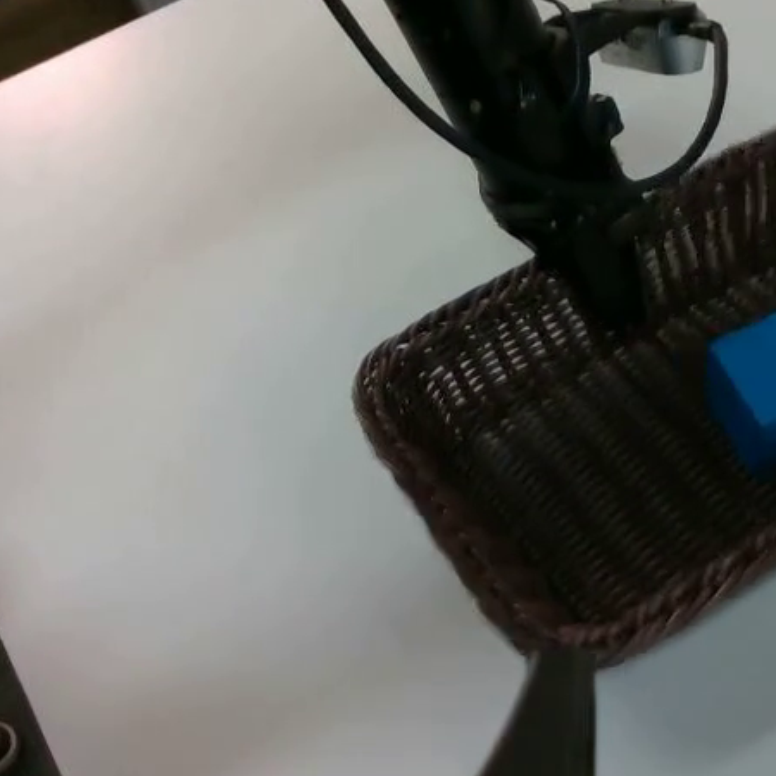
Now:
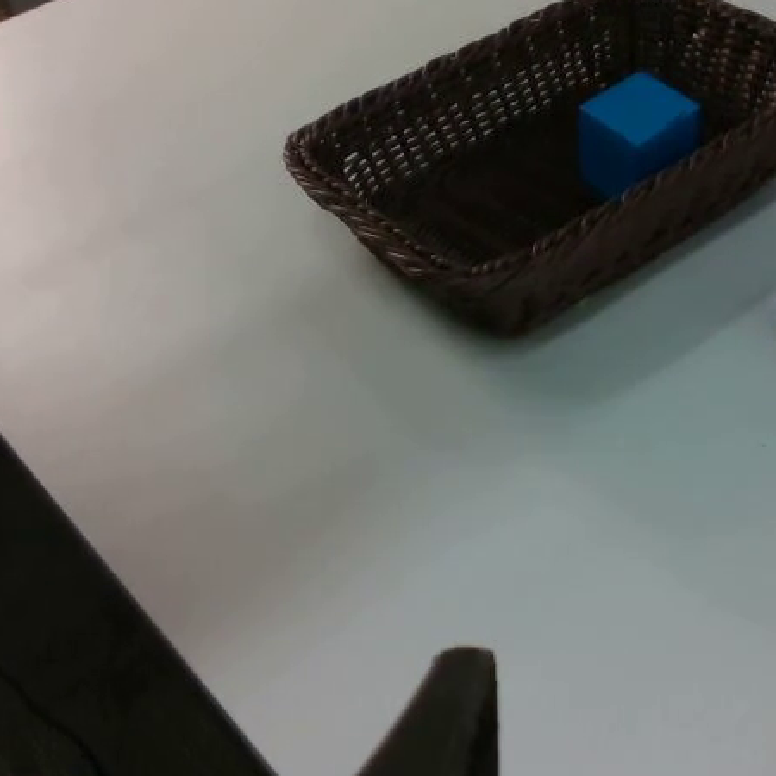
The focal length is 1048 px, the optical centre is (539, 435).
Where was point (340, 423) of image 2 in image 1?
[389, 752]
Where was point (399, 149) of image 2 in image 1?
[492, 355]
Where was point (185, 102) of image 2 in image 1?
[255, 202]
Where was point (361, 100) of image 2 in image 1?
[451, 308]
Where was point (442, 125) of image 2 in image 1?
[547, 323]
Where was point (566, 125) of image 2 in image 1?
[699, 310]
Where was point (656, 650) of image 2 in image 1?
out of view
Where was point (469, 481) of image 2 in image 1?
out of view
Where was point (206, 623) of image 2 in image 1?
out of view
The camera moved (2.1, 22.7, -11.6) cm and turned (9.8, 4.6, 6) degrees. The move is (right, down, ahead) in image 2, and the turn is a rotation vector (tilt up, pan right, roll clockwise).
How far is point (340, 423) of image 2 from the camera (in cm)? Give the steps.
Match in image 1: (389, 752)
Lens distortion: small
With the camera's turn undone = (389, 752) rotated by (-9.8, -4.6, -6) degrees = (335, 987)
Parallax in y = 987 − 423 = 564 px
Pixels from centre = 987 − 435 = 552 px
Depth = (focal length × move down − pixels from centre × move ahead) ÷ parallax = (1048 × 22.7 − 552 × (-11.6)) ÷ 564 = (23789.6 − (-6403.2)) ÷ 564 = 30192.8 ÷ 564 = 53.5 cm
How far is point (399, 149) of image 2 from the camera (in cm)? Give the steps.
Match in image 1: (492, 355)
Lens distortion: small
With the camera's turn undone = (492, 355) rotated by (-9.8, -4.6, -6) degrees = (408, 544)
Parallax in y = 544 − 149 = 395 px
Pixels from centre = 544 − 435 = 109 px
Depth = (focal length × move down − pixels from centre × move ahead) ÷ parallax = (1048 × 22.7 − 109 × (-11.6)) ÷ 395 = (23789.6 − (-1264.4)) ÷ 395 = 25054 ÷ 395 = 63.4 cm
